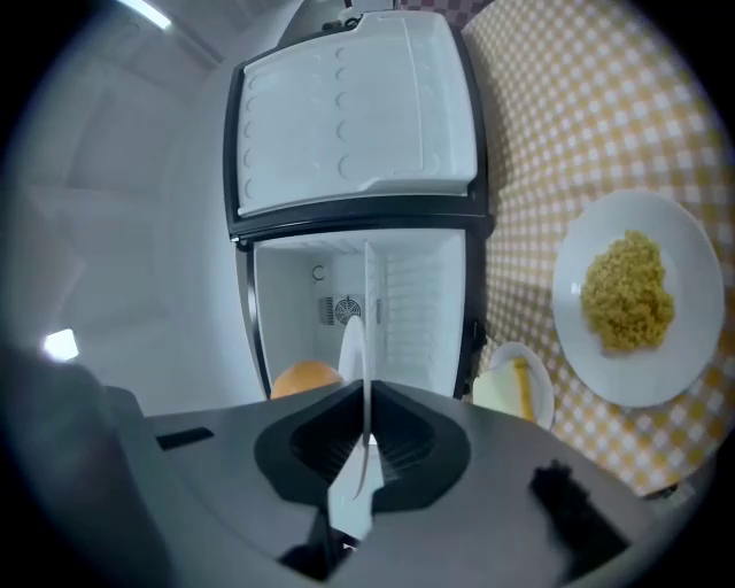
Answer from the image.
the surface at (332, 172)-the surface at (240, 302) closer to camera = The surface at (332, 172).
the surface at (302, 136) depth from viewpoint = 0.204 metres.
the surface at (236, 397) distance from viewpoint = 1.480 metres.
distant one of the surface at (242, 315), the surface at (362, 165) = The surface at (242, 315).
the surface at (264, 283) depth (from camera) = 0.352 metres.
